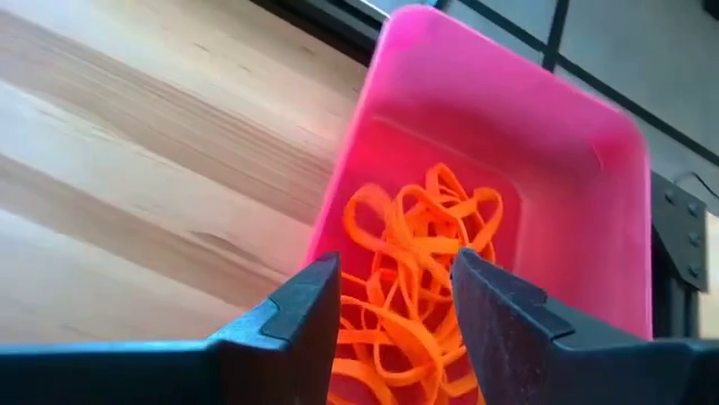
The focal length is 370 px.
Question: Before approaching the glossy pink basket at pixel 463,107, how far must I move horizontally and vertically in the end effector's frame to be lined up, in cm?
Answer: 3.8 centimetres to the right, then 3.6 centimetres up

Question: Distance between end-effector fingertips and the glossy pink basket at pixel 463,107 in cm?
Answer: Approximately 10.6 centimetres

